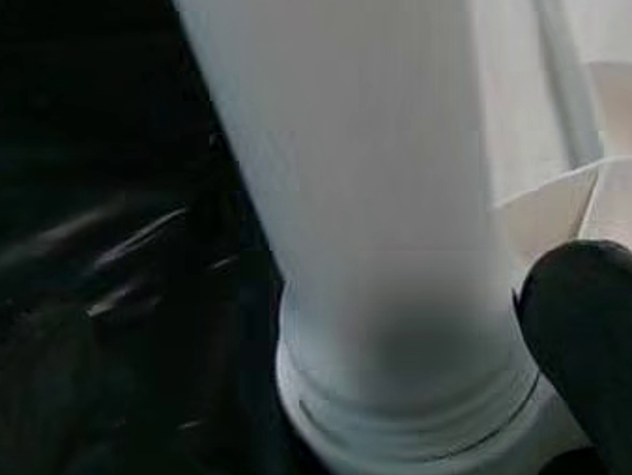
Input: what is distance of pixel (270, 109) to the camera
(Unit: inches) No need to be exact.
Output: 3 inches
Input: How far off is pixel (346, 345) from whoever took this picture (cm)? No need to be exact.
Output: 11 centimetres
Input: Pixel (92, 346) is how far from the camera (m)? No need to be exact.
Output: 0.10 metres
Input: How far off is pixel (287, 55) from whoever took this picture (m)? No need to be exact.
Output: 0.08 metres
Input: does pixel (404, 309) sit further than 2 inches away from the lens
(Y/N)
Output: Y
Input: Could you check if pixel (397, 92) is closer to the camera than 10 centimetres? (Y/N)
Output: Y
